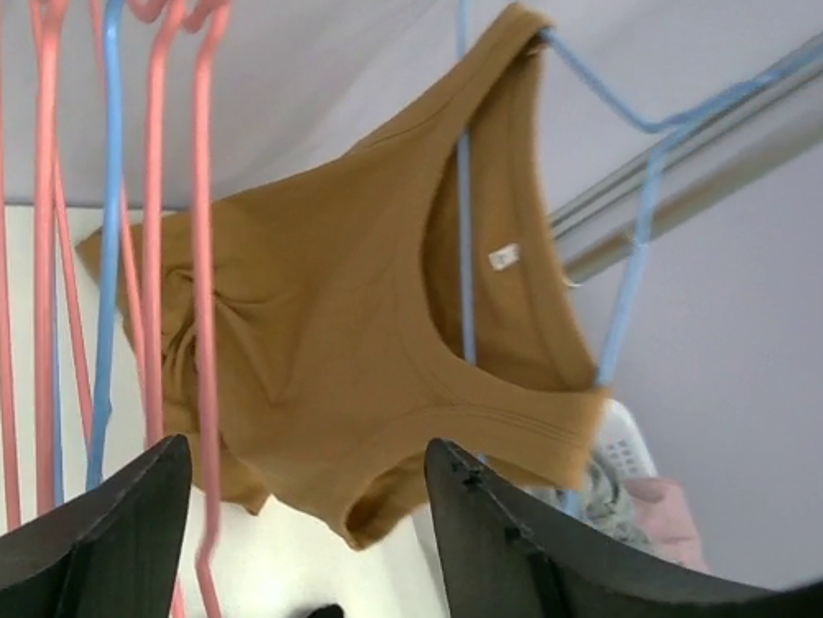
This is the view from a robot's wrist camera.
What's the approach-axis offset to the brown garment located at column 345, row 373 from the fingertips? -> 8.3 inches
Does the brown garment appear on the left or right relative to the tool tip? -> right
